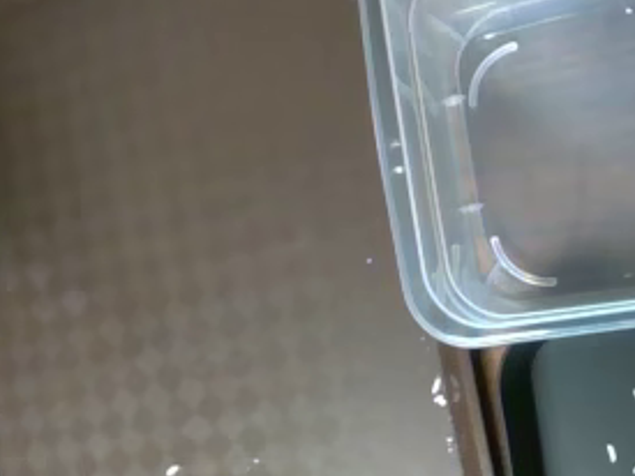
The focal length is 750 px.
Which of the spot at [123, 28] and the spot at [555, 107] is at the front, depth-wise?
The spot at [555, 107].
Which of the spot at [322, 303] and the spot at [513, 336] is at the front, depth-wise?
The spot at [513, 336].
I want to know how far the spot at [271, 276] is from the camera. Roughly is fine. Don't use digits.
Thirteen inches.
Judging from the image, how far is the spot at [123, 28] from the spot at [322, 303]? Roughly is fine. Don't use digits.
Seven inches.
